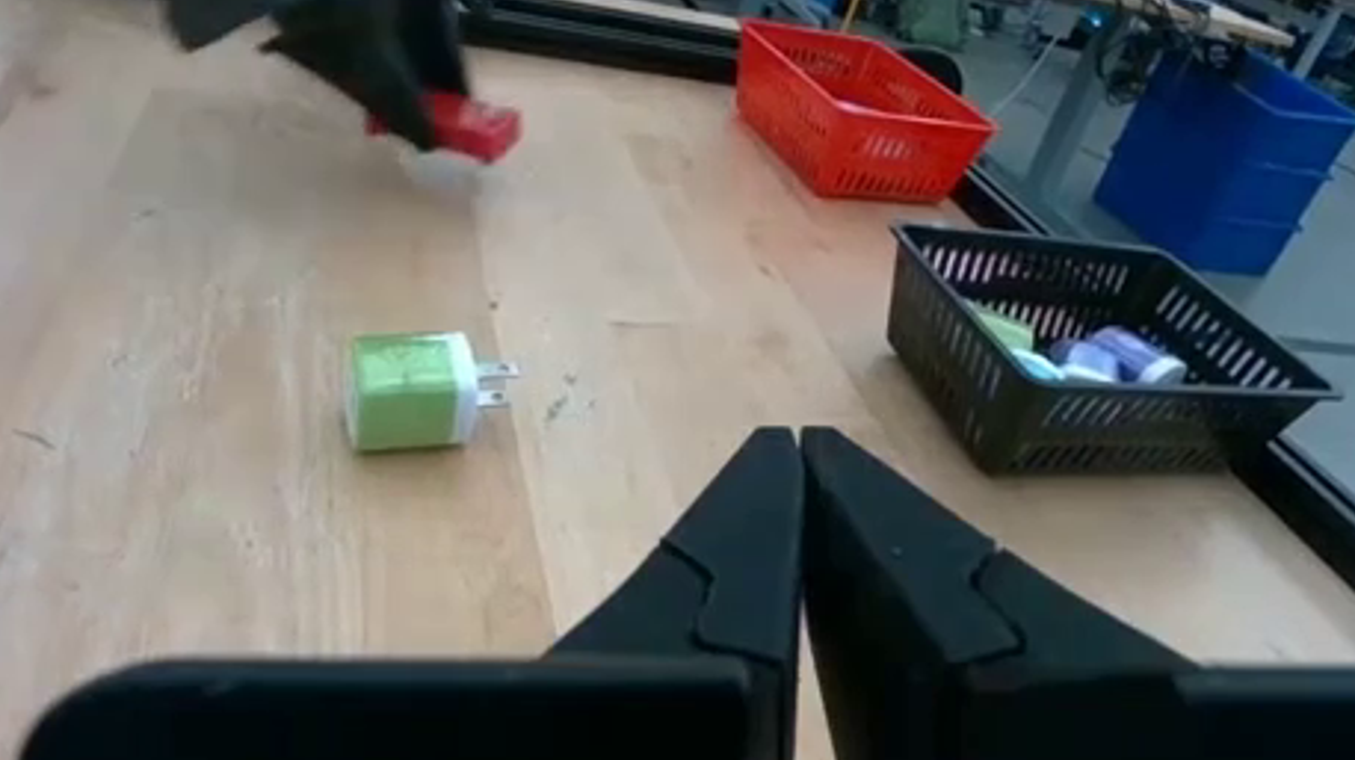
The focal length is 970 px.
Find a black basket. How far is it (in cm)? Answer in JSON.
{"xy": [1072, 285], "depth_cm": 44.0}
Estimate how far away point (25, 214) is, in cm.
33.9
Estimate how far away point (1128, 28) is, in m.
2.651
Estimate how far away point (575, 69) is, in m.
0.621
